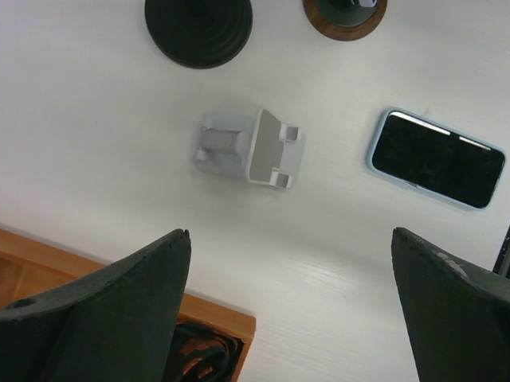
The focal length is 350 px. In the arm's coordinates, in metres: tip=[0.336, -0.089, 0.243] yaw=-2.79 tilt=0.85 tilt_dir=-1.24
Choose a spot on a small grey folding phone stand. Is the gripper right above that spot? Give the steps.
Small grey folding phone stand: pixel (252, 148)
Going straight down, the gripper lands at: (287, 200)
Offset right in the picture ≈ -0.028 m
Offset up in the picture ≈ 0.049 m
Picture right, in the arm's axes = (cos(yaw), sin(yaw)) = (cos(-2.79), sin(-2.79)) = (-0.939, -0.344)
Picture up, in the arm's axes = (-sin(yaw), cos(yaw)) = (0.344, -0.939)
Move = offset right × picture right + offset up × picture up = -0.028 × (-0.939, -0.344) + 0.049 × (0.344, -0.939) = (0.043, -0.036) m
New position = tip + move = (0.336, -0.089) + (0.043, -0.036) = (0.379, -0.125) m
Length of the move = √(0.043² + (-0.036)²) = 0.056 m
Lined up (within 0.02 m)? 0.056 ≥ 0.02, so no
